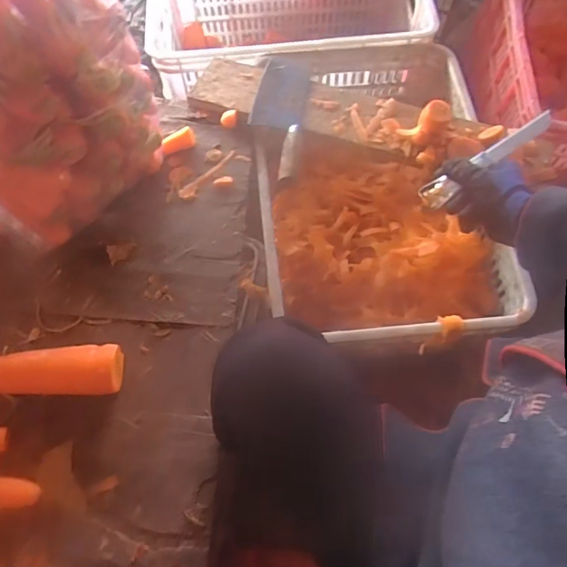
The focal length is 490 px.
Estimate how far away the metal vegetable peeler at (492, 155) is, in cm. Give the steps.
Opposite edges: (422, 203), (549, 124)
True span ≈ 18.6 cm
Apparent span = √((549 − 422)² + (203 − 124)²) = 150 px
Depth = focal length × true span ÷ apparent span = 490 × 18.6 ÷ 150 = 60.8 cm
